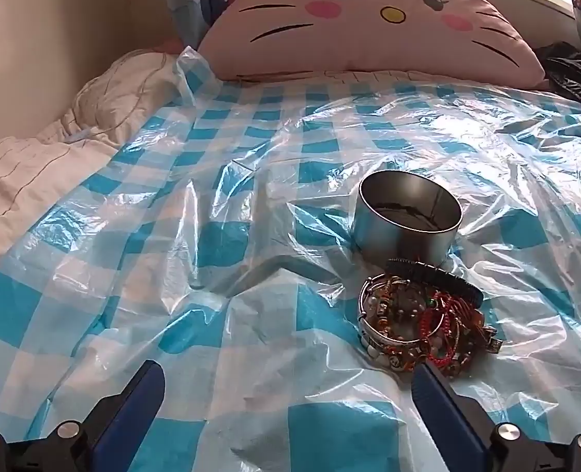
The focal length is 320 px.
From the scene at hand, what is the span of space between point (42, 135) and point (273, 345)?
2.382 feet

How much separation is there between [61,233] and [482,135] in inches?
24.74

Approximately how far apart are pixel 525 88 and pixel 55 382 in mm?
1194

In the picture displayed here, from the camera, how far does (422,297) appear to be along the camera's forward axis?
22.8 cm

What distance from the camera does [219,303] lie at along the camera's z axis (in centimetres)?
27.0

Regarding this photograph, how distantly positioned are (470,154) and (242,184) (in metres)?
0.339

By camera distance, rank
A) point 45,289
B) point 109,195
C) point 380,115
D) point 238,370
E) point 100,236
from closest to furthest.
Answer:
1. point 238,370
2. point 45,289
3. point 100,236
4. point 109,195
5. point 380,115

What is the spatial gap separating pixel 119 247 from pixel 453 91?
82.4 cm

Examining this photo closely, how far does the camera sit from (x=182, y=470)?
0.430ft

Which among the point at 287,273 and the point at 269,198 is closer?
the point at 287,273

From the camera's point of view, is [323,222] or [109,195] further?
[109,195]

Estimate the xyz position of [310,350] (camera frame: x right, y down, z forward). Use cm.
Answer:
(1.2, 6.7, 18.1)

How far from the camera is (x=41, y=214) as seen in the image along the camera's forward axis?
0.263 meters

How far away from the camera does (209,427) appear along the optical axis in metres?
0.155

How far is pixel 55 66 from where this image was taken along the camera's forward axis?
1.965 ft

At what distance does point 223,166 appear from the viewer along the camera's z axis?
1.360 ft

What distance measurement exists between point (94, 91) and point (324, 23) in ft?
2.082

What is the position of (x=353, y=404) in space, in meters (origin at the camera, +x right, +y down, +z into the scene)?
(0.033, 0.085, 0.145)

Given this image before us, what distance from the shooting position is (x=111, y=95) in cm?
62.9

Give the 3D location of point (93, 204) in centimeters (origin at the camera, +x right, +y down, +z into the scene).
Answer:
(-23.1, -4.3, 32.4)

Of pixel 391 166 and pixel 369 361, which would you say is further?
pixel 391 166

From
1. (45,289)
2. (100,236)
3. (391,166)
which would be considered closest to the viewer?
(45,289)

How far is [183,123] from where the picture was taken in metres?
0.569
